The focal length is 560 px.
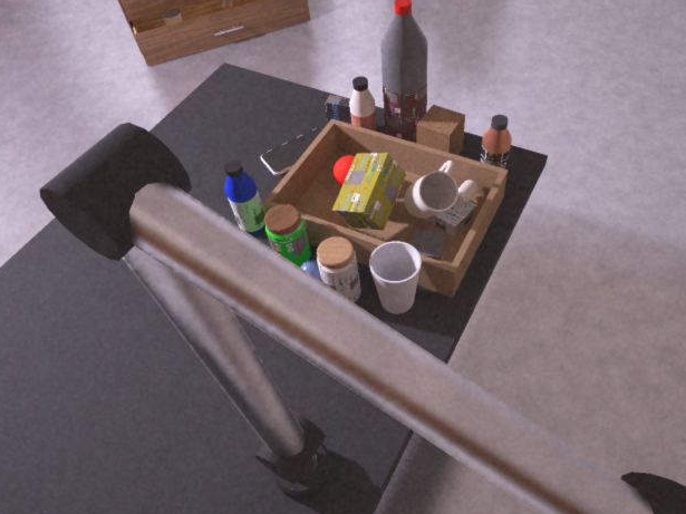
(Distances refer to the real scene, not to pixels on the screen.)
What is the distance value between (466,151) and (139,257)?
90.9 cm

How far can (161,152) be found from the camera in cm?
38.1

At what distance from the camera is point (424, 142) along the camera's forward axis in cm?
114.4

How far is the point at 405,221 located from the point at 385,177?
0.421 feet

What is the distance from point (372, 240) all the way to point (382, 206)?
6.4cm

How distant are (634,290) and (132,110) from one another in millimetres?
2067

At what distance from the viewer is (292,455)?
0.703 m

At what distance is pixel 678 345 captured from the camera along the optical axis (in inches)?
60.43

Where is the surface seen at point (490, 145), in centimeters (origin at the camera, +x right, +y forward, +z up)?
(27.6, 104.6, 20.9)

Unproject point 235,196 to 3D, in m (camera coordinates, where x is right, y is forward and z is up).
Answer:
(-0.189, 1.019, 0.107)

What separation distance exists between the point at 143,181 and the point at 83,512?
2.154 feet

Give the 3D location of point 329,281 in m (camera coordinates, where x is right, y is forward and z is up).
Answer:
(-0.021, 0.921, -0.040)

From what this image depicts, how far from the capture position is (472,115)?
87.47 inches

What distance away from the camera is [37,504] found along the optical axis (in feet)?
2.743

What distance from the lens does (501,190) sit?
1.048 metres

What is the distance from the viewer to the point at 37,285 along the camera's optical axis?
108.8 cm

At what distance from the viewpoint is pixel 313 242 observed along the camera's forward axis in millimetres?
1065
